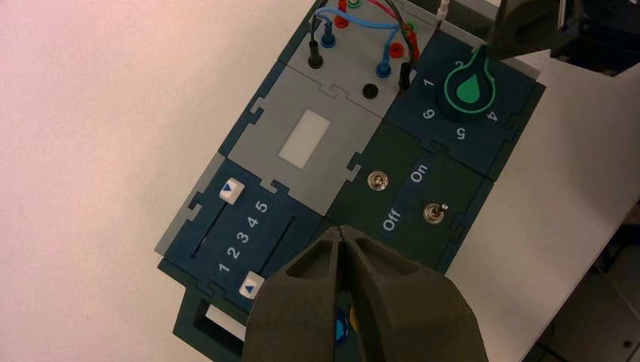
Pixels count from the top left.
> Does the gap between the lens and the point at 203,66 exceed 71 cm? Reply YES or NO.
NO.
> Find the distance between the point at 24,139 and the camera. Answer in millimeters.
379 mm.
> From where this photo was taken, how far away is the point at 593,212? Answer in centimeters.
35.2 cm.
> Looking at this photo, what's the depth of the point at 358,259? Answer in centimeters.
10.1 cm.
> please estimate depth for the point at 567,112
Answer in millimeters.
366 mm.
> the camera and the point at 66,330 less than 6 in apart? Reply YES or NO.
NO.
